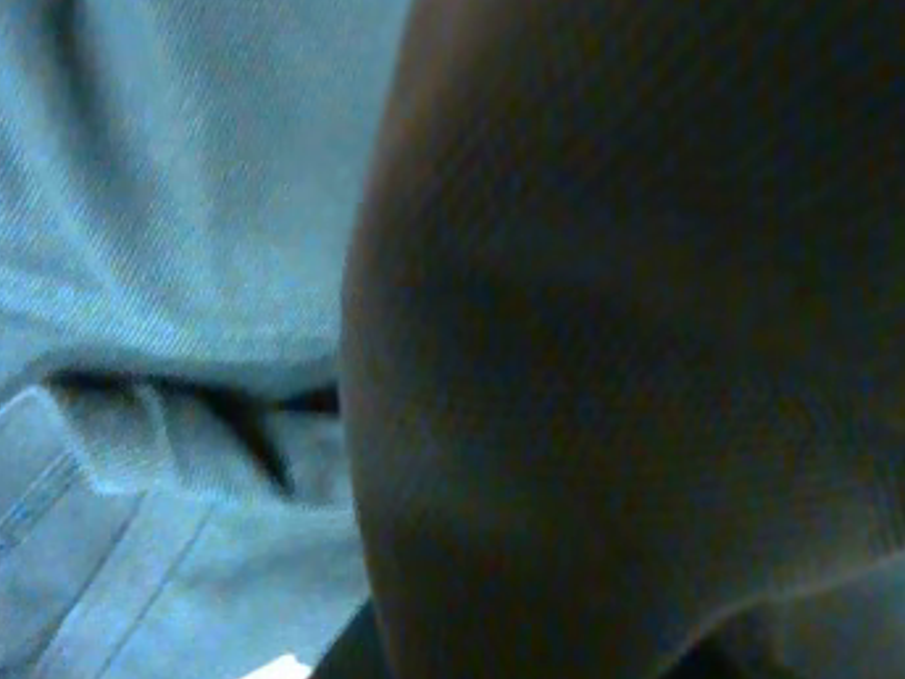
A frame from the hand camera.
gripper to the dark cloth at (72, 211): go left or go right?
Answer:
left
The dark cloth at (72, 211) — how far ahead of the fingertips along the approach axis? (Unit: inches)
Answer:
2
